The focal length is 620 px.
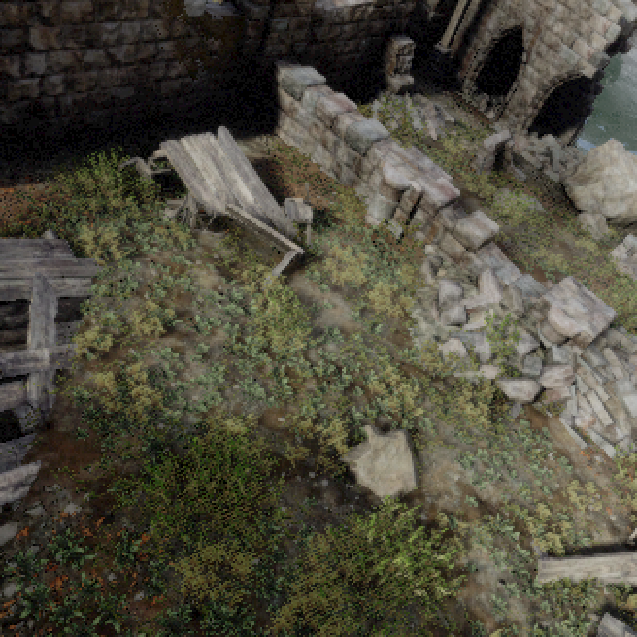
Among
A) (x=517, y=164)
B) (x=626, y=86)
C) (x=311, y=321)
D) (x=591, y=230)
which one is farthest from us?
(x=626, y=86)

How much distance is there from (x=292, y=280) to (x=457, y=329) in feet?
11.0

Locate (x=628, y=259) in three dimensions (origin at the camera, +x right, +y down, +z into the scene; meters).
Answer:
(8.30, -1.59, 15.96)

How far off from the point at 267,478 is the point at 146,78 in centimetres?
920

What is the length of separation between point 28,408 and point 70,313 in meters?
1.88

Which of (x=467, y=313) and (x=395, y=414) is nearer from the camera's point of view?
(x=395, y=414)

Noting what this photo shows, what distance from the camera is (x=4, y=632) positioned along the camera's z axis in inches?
273

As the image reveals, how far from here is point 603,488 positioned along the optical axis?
1032 cm

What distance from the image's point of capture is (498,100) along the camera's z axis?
24.2m

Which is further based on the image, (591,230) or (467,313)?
(591,230)

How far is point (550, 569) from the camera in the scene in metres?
8.73

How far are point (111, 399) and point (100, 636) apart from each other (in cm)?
323

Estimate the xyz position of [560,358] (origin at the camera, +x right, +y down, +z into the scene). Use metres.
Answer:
(4.71, 0.76, 11.72)

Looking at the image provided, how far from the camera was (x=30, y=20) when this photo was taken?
36.0 ft

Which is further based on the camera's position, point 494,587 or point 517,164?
point 517,164

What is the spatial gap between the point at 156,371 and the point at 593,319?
27.1ft

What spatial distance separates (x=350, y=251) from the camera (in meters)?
13.1

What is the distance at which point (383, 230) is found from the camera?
14034mm

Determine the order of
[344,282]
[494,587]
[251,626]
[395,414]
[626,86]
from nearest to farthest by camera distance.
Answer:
[251,626], [494,587], [395,414], [344,282], [626,86]

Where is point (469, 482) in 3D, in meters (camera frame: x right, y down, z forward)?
(2.41, 2.58, 9.73)

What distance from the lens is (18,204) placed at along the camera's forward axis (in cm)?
1166

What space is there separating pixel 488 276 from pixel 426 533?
574 centimetres

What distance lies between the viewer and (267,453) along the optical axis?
30.3ft
